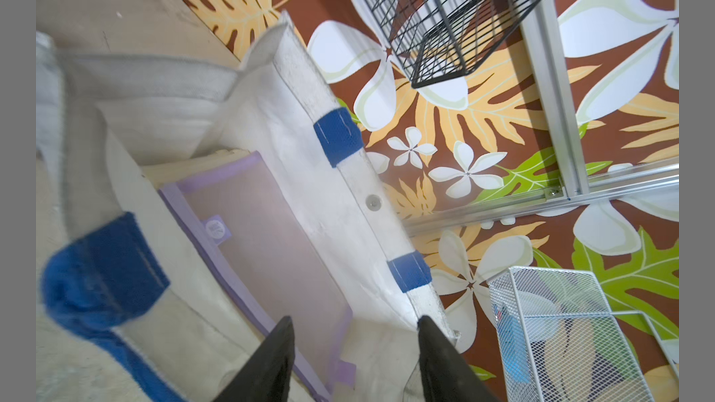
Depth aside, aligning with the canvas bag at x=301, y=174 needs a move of 6 centimeters to the left and 1 centimeter up.
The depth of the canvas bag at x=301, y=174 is 23 centimeters.
